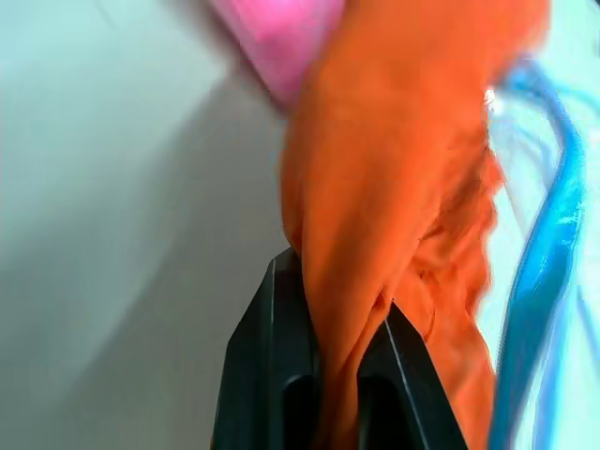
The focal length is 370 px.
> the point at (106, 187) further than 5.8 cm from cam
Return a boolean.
true
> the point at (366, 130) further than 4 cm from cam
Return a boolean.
true
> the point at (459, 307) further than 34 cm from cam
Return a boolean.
false
